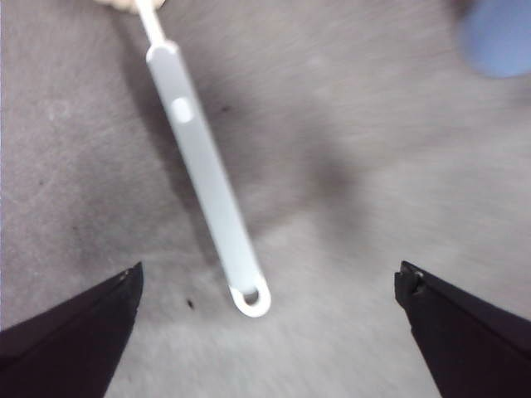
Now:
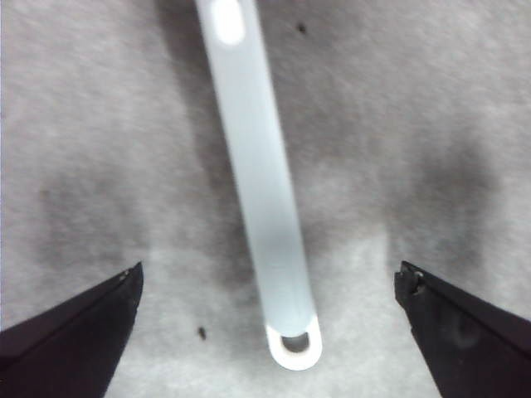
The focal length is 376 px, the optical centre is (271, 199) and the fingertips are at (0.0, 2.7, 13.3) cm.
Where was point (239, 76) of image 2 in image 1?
[193, 140]
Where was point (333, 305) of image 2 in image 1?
[273, 271]
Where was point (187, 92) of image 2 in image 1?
[161, 153]
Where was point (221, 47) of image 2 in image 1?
[180, 125]
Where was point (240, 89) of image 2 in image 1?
[195, 147]
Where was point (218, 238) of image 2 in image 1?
[193, 240]
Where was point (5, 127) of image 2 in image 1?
[45, 189]
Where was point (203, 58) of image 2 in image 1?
[170, 132]
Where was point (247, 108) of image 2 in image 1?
[201, 156]
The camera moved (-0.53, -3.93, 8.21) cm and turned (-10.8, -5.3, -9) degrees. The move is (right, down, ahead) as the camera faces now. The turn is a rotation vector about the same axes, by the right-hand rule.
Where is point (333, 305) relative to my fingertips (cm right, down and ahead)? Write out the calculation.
Same point in image 1: (273, 271)
Lens distortion: small
With the camera's turn undone = (273, 271) rotated by (10.8, 5.3, 9) degrees = (302, 202)
Parallax in y = 202 - 305 = -103 px
Pixels from centre = 202 - 199 = 3 px
Depth = (focal length · move down - pixels from centre · move ahead) / parallax = (376 · (-3.93) - 3 · 8.21) / (-103) = (-1477.68 - 24.63) / (-103) = -1502.31 / (-103) = 14.6 cm
Right of the camera = (x - centre x) · depth / focal length = (333 - 271) · 14.6 / 376 = 2.4 cm
Down from the camera = (y - centre y) · depth / focal length = (305 - 199) · 14.6 / 376 = 4.1 cm
Offset = (right, down, depth) - fingertips = (2.4, 4.1, 14.6) - (0.0, 2.7, 13.3) = (2.4, 1.4, 1.3) cm
Would closing now pinch that exact spot? no
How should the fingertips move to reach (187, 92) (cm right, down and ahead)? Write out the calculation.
Same point in image 1: (161, 153)
Lens distortion: small
With the camera's turn undone = (161, 153) rotated by (10.8, 5.3, 9) degrees = (208, 66)
Parallax in y = 66 - 92 = -26 px
Pixels from centre = 66 - 199 = -133 px
Depth = (focal length · move down - pixels from centre · move ahead) / parallax = (376 · (-3.93) - (-133) · 8.21) / (-26) = (-1477.68 - (-1091.93)) / (-26) = -385.75 / (-26) = 14.8 cm
Right of the camera = (x - centre x) · depth / focal length = (187 - 271) · 14.8 / 376 = -3.3 cm
Down from the camera = (y - centre y) · depth / focal length = (92 - 199) · 14.8 / 376 = -4.2 cm
Offset = (right, down, depth) - fingertips = (-3.3, -4.2, 14.8) - (0.0, 2.7, 13.3) = (-3.3, -6.9, 1.5) cm
Would closing now pinch that exact spot? no
